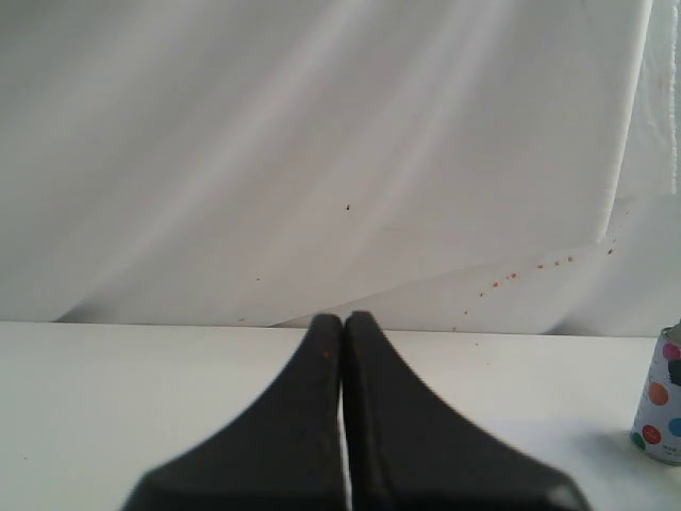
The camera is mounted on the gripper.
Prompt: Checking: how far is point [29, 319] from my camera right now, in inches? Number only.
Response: 29.2

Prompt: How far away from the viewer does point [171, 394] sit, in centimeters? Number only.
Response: 60.4

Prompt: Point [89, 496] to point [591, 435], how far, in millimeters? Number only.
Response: 524

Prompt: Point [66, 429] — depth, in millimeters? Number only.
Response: 535

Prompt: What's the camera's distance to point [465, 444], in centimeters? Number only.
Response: 6.6

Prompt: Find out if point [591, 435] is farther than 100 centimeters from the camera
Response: No

